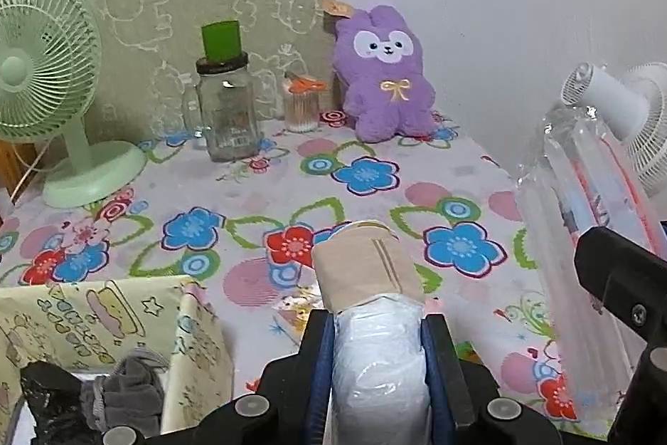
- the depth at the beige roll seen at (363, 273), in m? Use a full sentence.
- Measured from the camera, the beige roll seen at (363, 273) is 0.124 m away.
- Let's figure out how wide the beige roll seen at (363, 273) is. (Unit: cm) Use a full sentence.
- The real width of the beige roll seen at (363, 273) is roughly 3.0 cm.
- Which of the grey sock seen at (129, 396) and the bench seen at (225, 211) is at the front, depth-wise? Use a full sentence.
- Of the grey sock seen at (129, 396) and the bench seen at (225, 211), the one in front from the camera's view is the grey sock.
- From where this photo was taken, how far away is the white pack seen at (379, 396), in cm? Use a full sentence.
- Measured from the camera, the white pack seen at (379, 396) is 9.5 cm away.
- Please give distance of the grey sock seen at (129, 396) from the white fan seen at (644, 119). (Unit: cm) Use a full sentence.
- The distance separating the grey sock seen at (129, 396) and the white fan seen at (644, 119) is roughly 84.3 cm.
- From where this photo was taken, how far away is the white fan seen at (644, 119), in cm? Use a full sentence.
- Seen from the camera, the white fan seen at (644, 119) lies at a depth of 67.9 cm.
